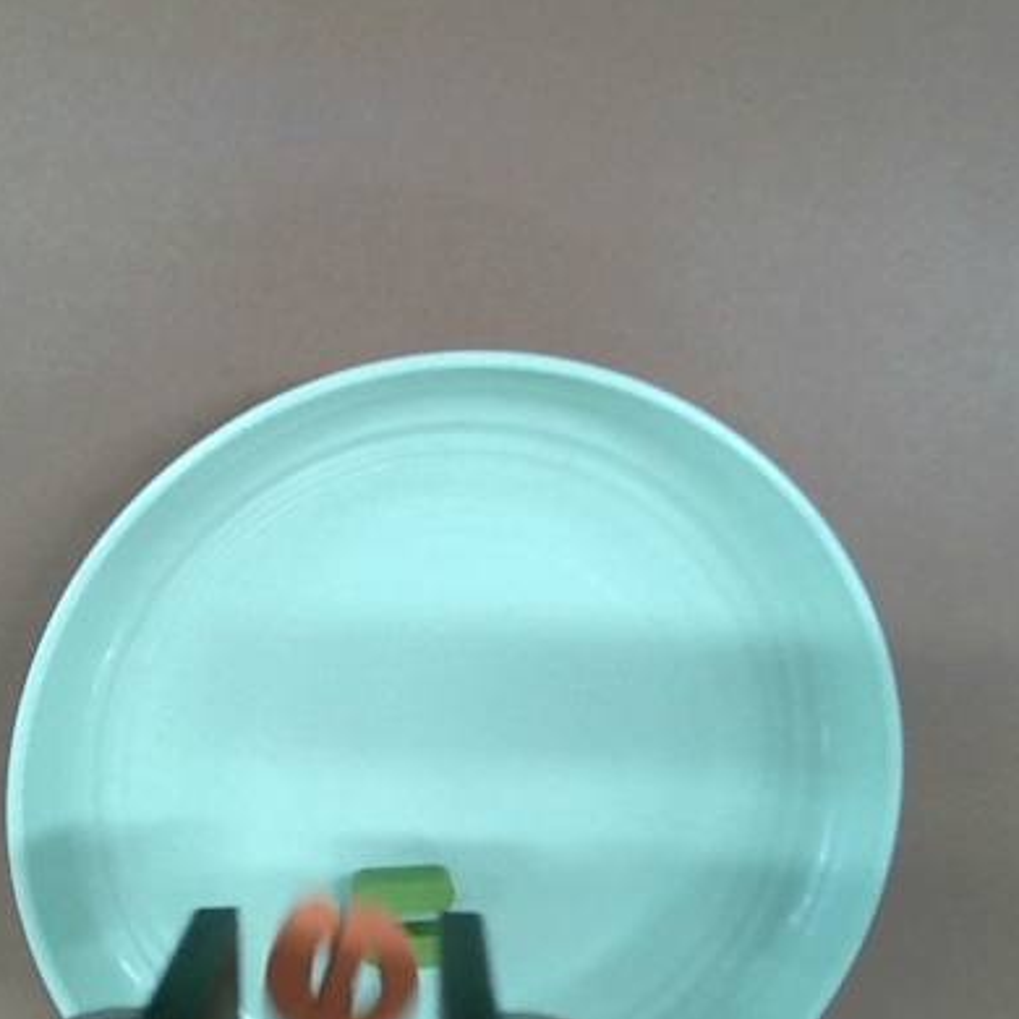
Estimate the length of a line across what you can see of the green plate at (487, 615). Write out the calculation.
True span: about 19.5 cm
Opposite edges: (27, 926), (867, 601)
Apparent span = sqrt((867 - 27)^2 + (926 - 601)^2) = 901 px
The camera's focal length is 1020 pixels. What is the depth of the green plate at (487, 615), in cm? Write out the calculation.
Distance from the camera = focal length * true span / apparent span = 1020 * 19.5 / 901 = 22.1 cm
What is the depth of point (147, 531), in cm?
20.6
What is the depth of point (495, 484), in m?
0.227
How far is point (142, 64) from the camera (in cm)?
21.3
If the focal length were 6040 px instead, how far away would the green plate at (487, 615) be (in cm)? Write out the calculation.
Distance from the camera = focal length * true span / apparent span = 6040 * 19.5 / 901 = 130.7 cm
